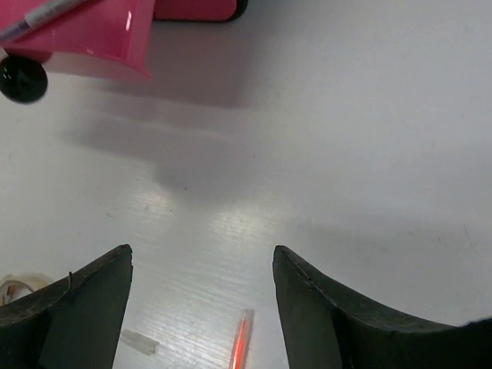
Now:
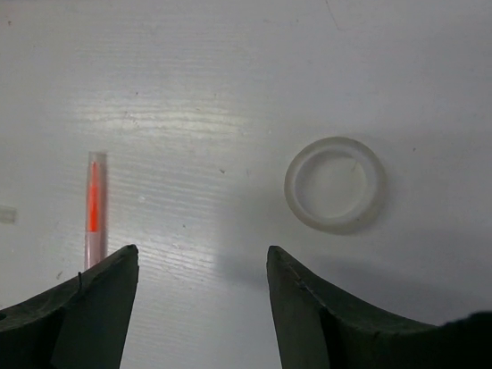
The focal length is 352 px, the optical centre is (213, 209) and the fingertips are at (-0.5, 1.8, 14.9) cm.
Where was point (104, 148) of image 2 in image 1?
[254, 309]
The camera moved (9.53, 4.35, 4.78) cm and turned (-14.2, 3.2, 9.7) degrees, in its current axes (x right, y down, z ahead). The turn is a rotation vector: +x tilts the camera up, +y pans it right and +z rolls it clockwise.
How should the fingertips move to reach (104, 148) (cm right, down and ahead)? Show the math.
Match in image 1: (254, 309)
Lens distortion: small
With the camera's turn undone = (254, 309) rotated by (14.2, -3.2, -9.7) degrees = (241, 213)
Parallax in x = 241 − 104 = 137 px
Pixels from centre = 241 − 213 = 28 px
Depth = (focal length × move right − pixels from centre × move ahead) / parallax = (352 × 9.53 − 28 × 4.78) / 137 = (3354.56 − 133.84) / 137 = 3220.72 / 137 = 23.5 cm
Right of the camera = (x − centre x) × depth / focal length = (104 − 213) × 23.5 / 352 = -7.3 cm
Down from the camera = (y − centre y) × depth / focal length = (148 − 209) × 23.5 / 352 = -4.1 cm
From the fingertips = (right, down, depth) − fingertips = (-7.3, -4.1, 23.5) − (-0.5, 1.8, 14.9) = (-6.8, -5.9, 8.6) cm
Would the fingertips close on that exact spot? no
